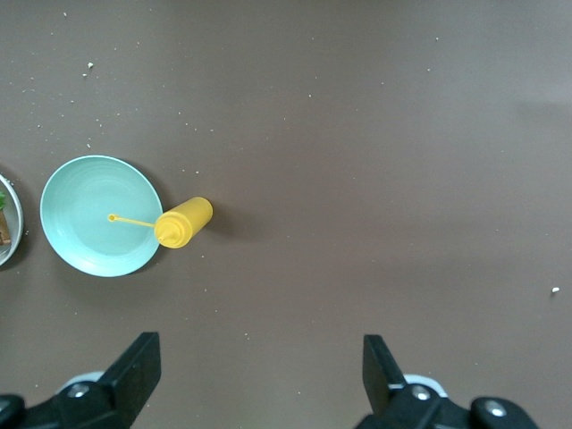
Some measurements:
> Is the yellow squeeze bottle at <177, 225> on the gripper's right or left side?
Left.
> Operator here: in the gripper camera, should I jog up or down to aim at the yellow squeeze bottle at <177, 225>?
Up.
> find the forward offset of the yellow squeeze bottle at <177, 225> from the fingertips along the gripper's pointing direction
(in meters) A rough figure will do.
0.27 metres.
